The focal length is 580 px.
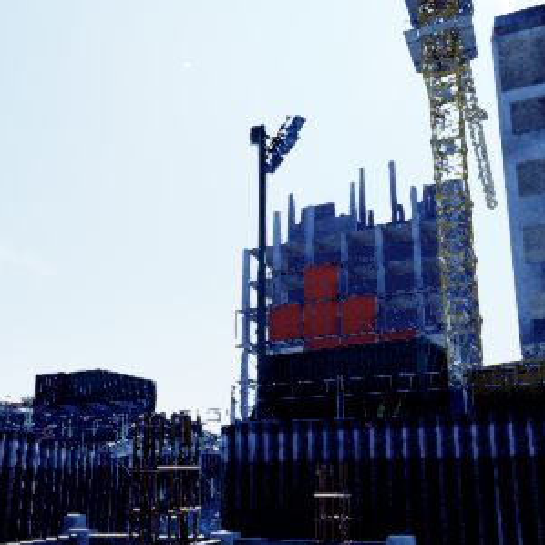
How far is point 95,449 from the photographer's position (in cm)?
3067

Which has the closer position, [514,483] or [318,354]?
[514,483]

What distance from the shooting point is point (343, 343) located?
5843 centimetres

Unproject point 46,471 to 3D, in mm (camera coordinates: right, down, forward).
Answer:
(-10499, 9481, 27449)

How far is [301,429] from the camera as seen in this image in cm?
1813

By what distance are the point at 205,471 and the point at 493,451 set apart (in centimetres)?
2764

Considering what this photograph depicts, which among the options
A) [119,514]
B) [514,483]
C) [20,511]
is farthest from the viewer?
[119,514]

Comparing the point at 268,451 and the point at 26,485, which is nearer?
the point at 268,451

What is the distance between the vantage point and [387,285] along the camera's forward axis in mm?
64774

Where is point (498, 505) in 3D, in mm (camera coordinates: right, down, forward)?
(6197, 6417, 14884)

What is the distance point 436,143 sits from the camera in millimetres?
49221

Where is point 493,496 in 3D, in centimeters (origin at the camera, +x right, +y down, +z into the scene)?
(611, 623, 1506)

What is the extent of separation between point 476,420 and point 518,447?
1331 mm

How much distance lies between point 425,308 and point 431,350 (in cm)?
4451

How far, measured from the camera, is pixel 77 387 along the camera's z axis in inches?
1563

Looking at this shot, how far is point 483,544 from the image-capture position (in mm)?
14736

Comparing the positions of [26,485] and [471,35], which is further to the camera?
[471,35]

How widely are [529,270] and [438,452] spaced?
62.6 feet

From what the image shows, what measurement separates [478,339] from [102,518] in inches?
1113

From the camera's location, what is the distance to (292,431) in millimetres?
18206

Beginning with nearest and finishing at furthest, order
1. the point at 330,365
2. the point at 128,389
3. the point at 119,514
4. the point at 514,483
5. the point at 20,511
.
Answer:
the point at 514,483
the point at 330,365
the point at 20,511
the point at 119,514
the point at 128,389

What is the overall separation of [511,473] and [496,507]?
1.02 metres

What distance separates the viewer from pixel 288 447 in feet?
59.6
